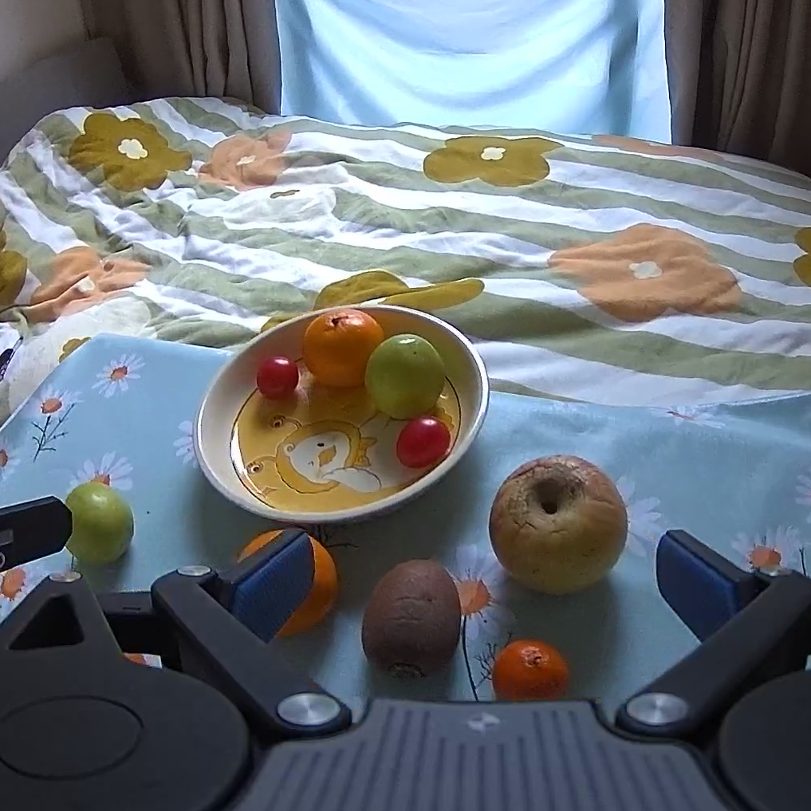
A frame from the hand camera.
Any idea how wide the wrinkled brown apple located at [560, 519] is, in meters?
0.069

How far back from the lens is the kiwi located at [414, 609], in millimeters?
274

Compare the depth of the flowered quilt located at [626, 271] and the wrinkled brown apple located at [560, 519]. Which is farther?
flowered quilt

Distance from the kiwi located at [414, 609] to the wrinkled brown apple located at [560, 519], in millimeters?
83

